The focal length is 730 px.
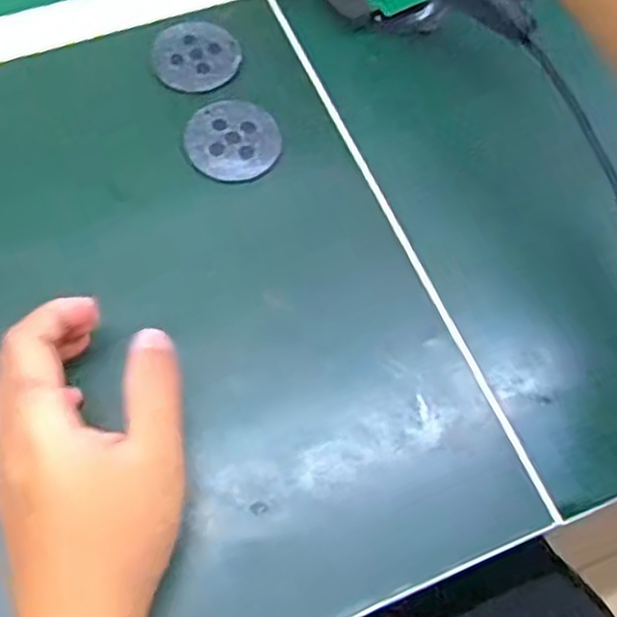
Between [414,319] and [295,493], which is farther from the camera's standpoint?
[414,319]

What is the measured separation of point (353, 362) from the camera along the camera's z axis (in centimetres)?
43.8

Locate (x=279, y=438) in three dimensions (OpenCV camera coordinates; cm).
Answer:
(-1.7, 7.2, 41.6)

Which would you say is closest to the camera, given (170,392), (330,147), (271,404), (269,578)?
(170,392)

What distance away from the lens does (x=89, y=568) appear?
0.306 metres

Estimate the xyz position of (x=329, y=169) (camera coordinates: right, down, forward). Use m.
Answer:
(0.014, -0.092, 0.484)

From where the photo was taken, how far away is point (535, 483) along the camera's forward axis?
418mm

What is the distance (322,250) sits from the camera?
47.0cm

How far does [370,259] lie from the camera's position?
462 mm

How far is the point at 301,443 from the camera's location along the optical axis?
412 millimetres

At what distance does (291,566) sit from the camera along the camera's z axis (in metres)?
0.382

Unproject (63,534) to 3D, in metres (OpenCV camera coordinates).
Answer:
(-0.103, 0.094, 0.307)

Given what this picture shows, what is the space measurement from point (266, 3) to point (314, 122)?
11.1 cm

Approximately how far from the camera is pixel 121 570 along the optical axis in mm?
310

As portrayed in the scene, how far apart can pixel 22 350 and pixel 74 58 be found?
25.6 cm

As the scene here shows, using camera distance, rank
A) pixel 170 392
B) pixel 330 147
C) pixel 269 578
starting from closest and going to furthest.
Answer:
pixel 170 392 → pixel 269 578 → pixel 330 147

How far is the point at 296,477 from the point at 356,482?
3.2 centimetres

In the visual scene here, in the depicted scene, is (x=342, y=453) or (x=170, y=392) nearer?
(x=170, y=392)

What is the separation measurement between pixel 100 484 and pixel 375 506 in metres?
0.153

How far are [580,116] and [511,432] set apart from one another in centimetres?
19.0

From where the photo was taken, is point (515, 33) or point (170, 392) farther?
point (515, 33)

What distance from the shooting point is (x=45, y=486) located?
0.310m

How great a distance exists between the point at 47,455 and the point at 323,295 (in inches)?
8.00
